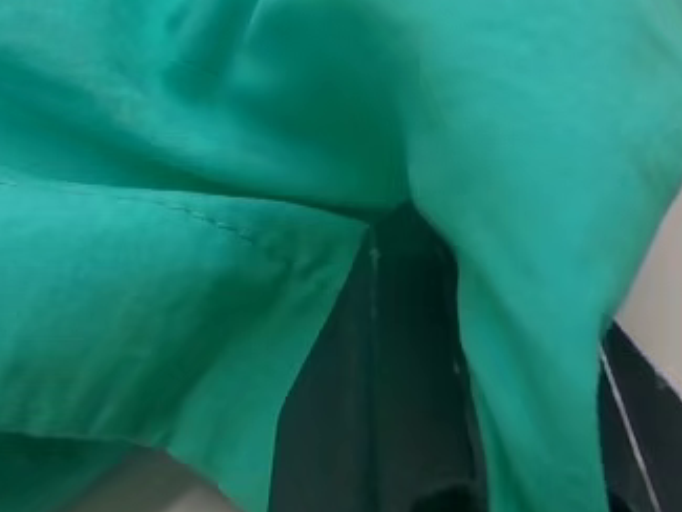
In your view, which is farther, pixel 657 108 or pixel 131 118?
pixel 131 118

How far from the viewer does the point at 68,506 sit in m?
0.101

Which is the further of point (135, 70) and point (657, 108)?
point (135, 70)

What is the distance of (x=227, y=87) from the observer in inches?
3.63

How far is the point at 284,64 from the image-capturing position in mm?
84

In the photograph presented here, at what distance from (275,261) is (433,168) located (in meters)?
0.031

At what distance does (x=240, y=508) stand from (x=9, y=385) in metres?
0.032

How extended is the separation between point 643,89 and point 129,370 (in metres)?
0.058

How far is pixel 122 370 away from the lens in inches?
3.45

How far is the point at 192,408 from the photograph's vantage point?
0.093m

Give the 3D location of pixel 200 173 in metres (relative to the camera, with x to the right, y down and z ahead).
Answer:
(-0.016, -0.009, 0.092)

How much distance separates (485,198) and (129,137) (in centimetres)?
4.7

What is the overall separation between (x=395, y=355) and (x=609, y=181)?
21 mm

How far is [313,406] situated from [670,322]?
0.270ft

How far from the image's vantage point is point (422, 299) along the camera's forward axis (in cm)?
6.8

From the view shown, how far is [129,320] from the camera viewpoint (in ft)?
0.282

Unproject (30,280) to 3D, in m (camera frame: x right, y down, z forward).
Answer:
(-0.031, 0.002, 0.083)

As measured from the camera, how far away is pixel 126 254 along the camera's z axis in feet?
0.280

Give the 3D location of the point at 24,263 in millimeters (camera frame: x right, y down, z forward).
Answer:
(-32, 1, 83)

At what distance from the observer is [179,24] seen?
97mm
